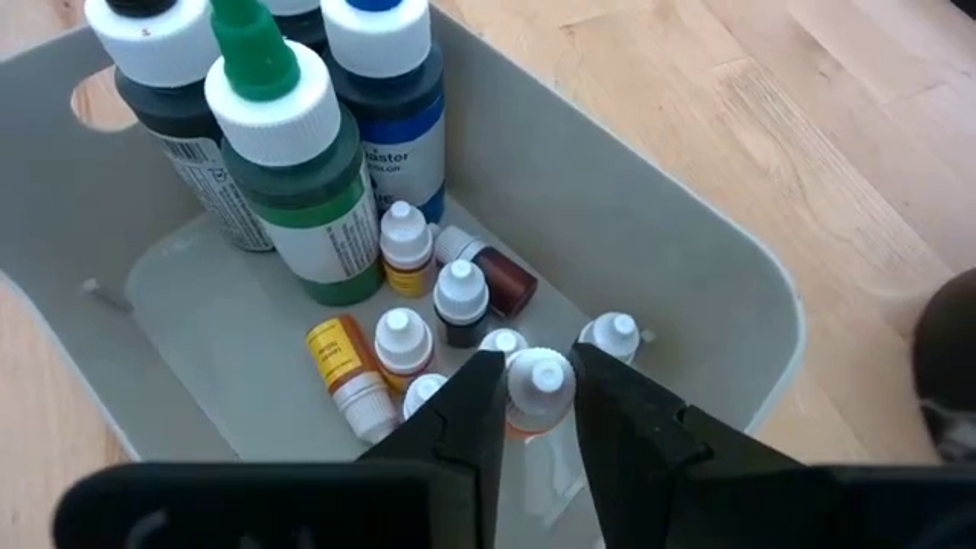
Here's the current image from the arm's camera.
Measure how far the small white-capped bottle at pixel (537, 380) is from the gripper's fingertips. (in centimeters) 1.1 cm
